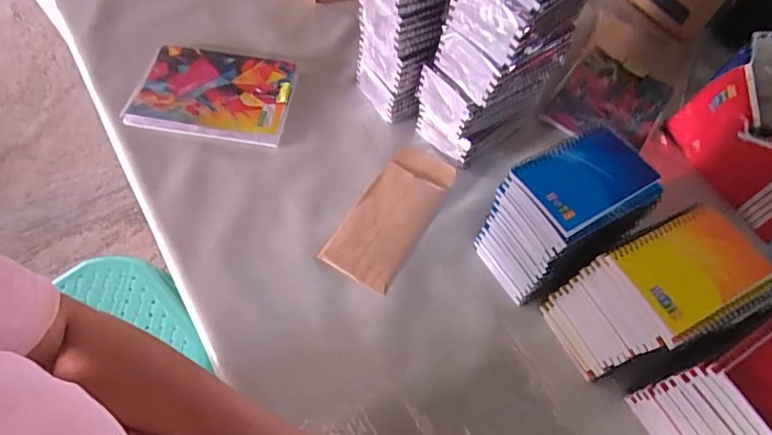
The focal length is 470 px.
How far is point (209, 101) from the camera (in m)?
0.635
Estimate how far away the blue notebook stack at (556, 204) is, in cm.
51.2
